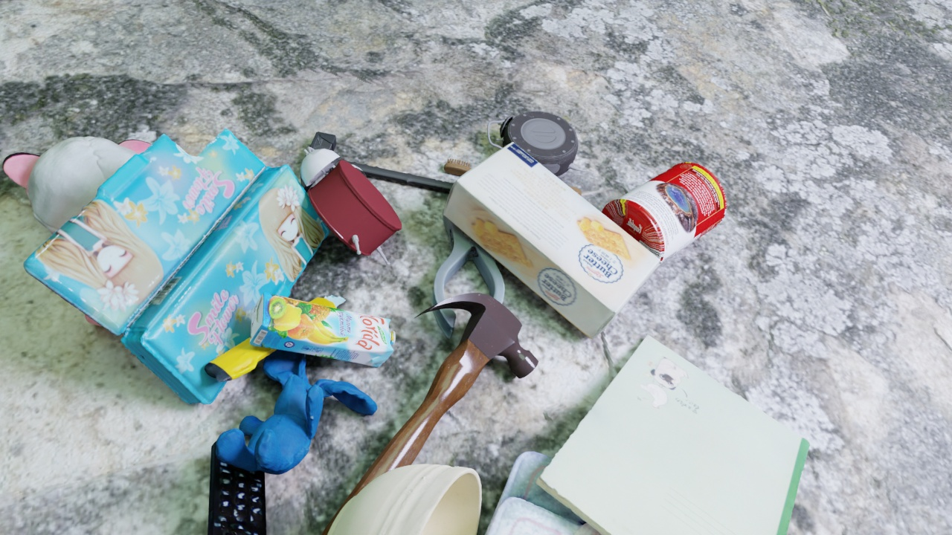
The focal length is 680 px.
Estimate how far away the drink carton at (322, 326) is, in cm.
61.1
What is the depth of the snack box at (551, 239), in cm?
70.9
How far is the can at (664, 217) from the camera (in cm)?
75.6
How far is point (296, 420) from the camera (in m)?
0.52
